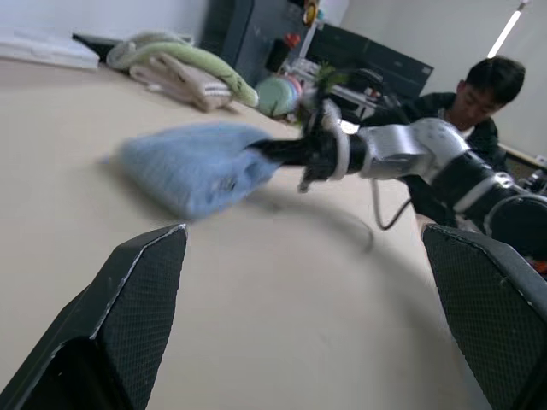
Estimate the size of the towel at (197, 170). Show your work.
True size ≈ 12.4 cm
Edges: (140, 186), (260, 154)
Size in the image = sqrt((260 - 140)^2 + (186 - 154)^2) = 124 px
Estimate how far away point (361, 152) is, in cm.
38.0
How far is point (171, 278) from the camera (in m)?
0.089
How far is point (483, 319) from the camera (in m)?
0.072
